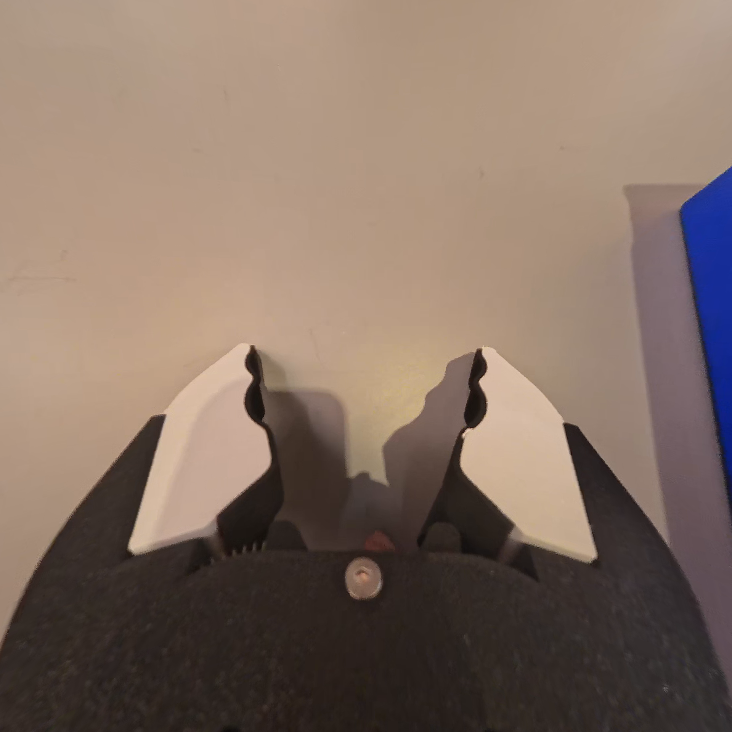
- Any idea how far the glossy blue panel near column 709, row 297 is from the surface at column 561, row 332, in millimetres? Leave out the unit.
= 67
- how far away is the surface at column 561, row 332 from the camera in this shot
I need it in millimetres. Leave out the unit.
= 146
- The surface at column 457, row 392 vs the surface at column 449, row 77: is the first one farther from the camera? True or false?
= false
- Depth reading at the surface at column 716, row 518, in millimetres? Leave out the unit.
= 133
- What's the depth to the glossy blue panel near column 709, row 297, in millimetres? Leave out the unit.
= 142
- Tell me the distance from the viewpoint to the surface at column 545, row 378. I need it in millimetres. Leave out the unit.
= 142
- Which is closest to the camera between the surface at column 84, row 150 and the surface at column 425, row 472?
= surface at column 425, row 472
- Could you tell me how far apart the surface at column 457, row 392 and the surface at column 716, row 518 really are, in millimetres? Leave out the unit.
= 122
